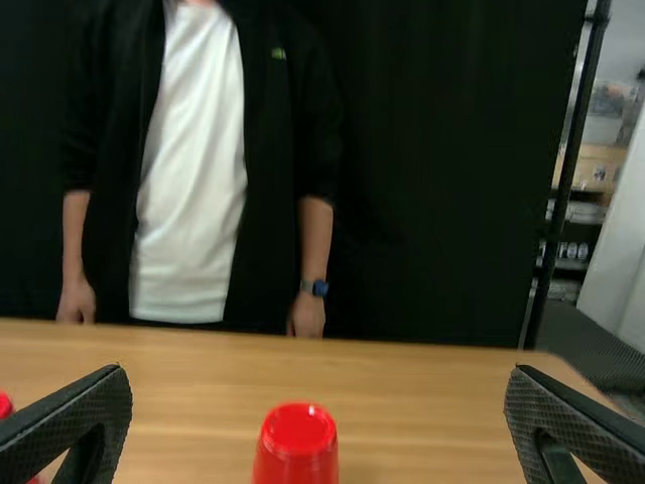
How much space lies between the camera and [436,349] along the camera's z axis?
687mm

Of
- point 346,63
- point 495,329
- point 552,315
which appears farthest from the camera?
point 552,315

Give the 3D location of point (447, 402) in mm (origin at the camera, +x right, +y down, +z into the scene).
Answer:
(186, 224, 548)

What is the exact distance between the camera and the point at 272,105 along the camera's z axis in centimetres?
65.5

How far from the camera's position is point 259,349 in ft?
2.12

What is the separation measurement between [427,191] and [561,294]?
177.0 cm

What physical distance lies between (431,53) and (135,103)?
1.862 ft

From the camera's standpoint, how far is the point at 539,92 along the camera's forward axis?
81.8cm

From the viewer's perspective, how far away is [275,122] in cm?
66.1

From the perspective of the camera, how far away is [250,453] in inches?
17.20

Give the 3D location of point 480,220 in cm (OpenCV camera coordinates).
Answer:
(36.7, -5.3, 87.3)

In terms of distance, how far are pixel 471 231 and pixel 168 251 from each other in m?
0.64

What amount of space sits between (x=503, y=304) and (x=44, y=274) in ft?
3.33

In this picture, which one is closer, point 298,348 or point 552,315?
point 298,348

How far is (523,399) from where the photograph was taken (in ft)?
0.28

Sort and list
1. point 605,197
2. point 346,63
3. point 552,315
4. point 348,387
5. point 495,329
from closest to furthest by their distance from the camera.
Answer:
1. point 348,387
2. point 346,63
3. point 495,329
4. point 552,315
5. point 605,197

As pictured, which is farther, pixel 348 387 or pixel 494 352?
pixel 494 352

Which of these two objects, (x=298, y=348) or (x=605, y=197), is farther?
(x=605, y=197)

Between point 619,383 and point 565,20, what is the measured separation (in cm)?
119.7

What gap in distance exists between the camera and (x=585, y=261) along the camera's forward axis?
2.15m

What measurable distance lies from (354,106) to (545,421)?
2.564 feet

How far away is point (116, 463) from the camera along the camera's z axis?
90 millimetres

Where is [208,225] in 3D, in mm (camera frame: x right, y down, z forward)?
(-189, -32, 685)
